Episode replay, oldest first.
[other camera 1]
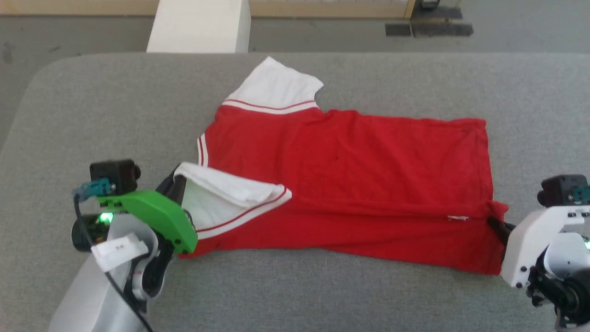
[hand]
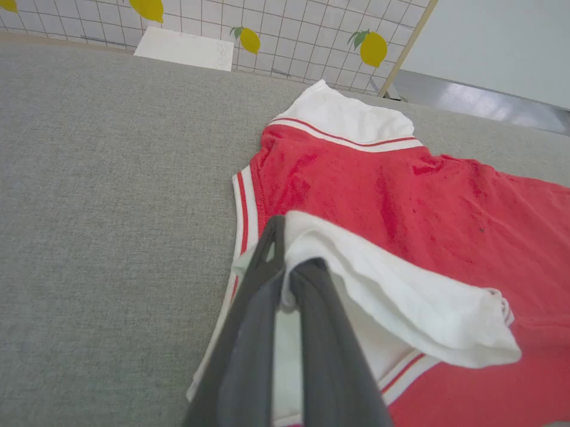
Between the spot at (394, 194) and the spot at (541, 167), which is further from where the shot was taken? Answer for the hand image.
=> The spot at (541, 167).
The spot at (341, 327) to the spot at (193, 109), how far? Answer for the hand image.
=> 26 cm.
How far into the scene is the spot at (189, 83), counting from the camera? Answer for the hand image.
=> 30 cm.
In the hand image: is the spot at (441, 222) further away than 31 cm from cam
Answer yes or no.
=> No.
